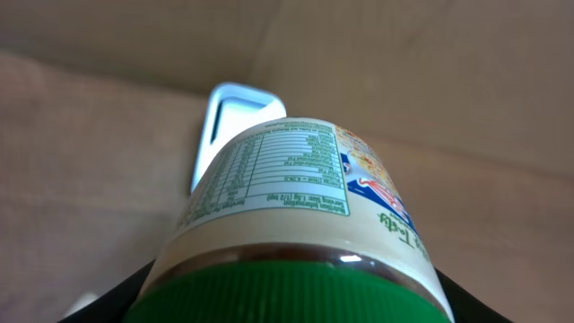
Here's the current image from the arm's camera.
[request] In terms of distance to the camera, which is greater: the point at (103,74) or the point at (227,111)?
[reply] the point at (103,74)
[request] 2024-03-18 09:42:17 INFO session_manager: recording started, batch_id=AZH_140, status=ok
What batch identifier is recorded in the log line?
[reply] The batch identifier recorded in the log line is AZH_140.
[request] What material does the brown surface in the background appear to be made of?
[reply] Possibly wood or cardboard
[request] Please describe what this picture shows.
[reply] The picture shows a close view of a labelled container with a green lid, with a white object behind it and a blurred brown surface in the background.
[request] Please determine whether the point at (147,108) is closer to the camera than the jar at (296,197). Answer yes or no.
[reply] No
[request] Given the point at (266,159) and the point at (160,199), return the one farther from the camera.
[reply] It's the point at (160,199).
[request] What's the camera depth reading for the point at (548,283)?
[reply] About 20.2 inches.
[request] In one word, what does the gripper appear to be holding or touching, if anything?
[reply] Jar
